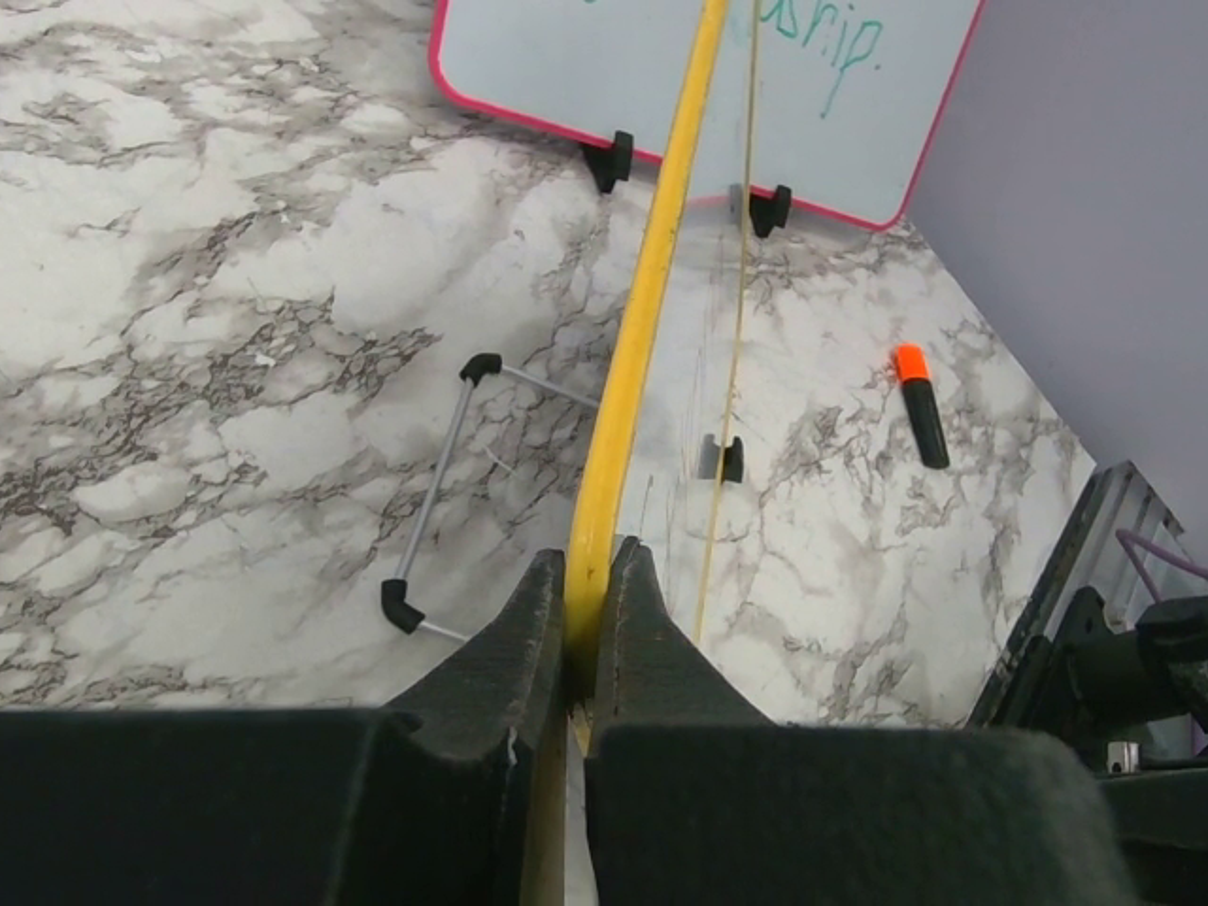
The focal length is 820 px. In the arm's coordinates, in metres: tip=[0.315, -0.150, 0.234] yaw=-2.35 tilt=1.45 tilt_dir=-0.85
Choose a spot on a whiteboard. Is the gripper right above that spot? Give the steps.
Whiteboard: pixel (559, 65)
Where the gripper would land: (318, 781)
Offset right in the image: about 0.051 m
Offset up in the image: about 0.417 m
Image right, in the arm's axes = (cos(yaw), sin(yaw)) = (cos(-2.35), sin(-2.35)) = (-0.703, -0.711)
Image up, in the arm's axes = (-sin(yaw), cos(yaw)) = (0.711, -0.703)
Move = offset right * image right + offset up * image up = 0.051 * (-0.703, -0.711) + 0.417 * (0.711, -0.703) = (0.261, -0.329) m
New position = tip + move = (0.315, -0.150) + (0.261, -0.329) = (0.576, -0.479) m
Length of the move = sqrt(0.261^2 + (-0.329)^2) = 0.420 m
Lined up (within 0.02 m)? 0.420 >= 0.02, so no
